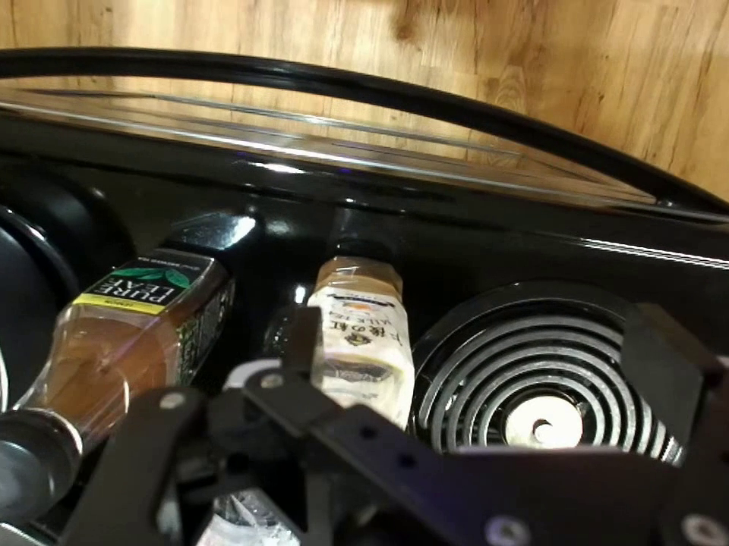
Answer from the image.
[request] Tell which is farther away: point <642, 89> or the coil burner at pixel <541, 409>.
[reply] Point <642, 89>
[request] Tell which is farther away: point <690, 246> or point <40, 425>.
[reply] Point <690, 246>
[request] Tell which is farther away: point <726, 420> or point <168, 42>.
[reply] Point <168, 42>
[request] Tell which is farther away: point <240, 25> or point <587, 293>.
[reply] Point <240, 25>
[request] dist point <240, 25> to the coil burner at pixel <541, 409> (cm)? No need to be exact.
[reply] Approx. 109 cm
